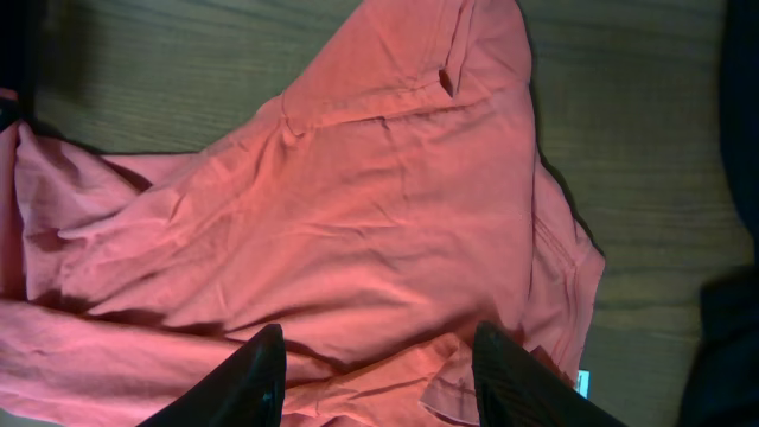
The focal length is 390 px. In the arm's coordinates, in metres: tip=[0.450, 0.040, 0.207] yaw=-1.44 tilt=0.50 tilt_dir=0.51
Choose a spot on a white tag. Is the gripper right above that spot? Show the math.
White tag: at (584, 377)
Going straight down, the gripper lands at: (430, 265)
Error right in the picture ≈ 0.113 m
Error up in the picture ≈ -0.080 m
Picture right, in the arm's axes = (cos(yaw), sin(yaw)) = (cos(-1.44), sin(-1.44)) = (0.130, -0.991)
Picture up, in the arm's axes = (-sin(yaw), cos(yaw)) = (0.991, 0.130)
Move = error right × picture right + error up × picture up = 0.113 × (0.130, -0.991) + (-0.080) × (0.991, 0.130) = (-0.065, -0.122) m
New position = tip + move = (0.450, 0.040) + (-0.065, -0.122) = (0.385, -0.082) m
Distance to move = √((-0.065)² + (-0.122)²) = 0.138 m
Lined up (within 0.02 m)? 0.138 ≥ 0.02, so no
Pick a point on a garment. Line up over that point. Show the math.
Garment: at (364, 225)
Going straight down, the gripper lands at: (430, 265)
Error right in the picture ≈ -0.053 m
Error up in the picture ≈ 0.030 m
Picture right, in the arm's axes = (cos(yaw), sin(yaw)) = (cos(-1.44), sin(-1.44)) = (0.130, -0.991)
Picture up, in the arm's axes = (-sin(yaw), cos(yaw)) = (0.991, 0.130)
Move = error right × picture right + error up × picture up = -0.053 × (0.130, -0.991) + 0.030 × (0.991, 0.130) = (0.023, 0.056) m
New position = tip + move = (0.450, 0.040) + (0.023, 0.056) = (0.473, 0.096) m
Distance to move = √(0.023² + 0.056²) = 0.061 m
Lined up to begin with (within 0.02 m)? 0.061 ≥ 0.02, so no
